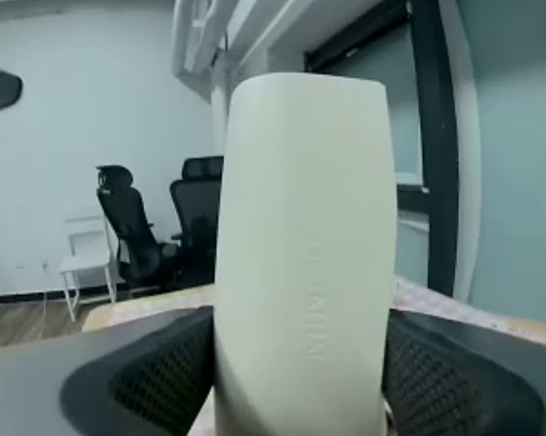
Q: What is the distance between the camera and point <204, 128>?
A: Point <204, 128> sits about 7.9 ft away.
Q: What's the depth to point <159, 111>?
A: Looks like 7.3 ft.
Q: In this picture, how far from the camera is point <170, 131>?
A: Point <170, 131> sits about 7.5 ft away.
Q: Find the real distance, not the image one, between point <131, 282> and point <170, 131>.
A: It's about 4.2 ft.
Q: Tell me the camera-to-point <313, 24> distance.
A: Somewhere near 3.8 ft.
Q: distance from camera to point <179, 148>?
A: Point <179, 148> sits about 7.7 ft away.
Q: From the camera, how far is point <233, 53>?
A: That's 6.3 ft.
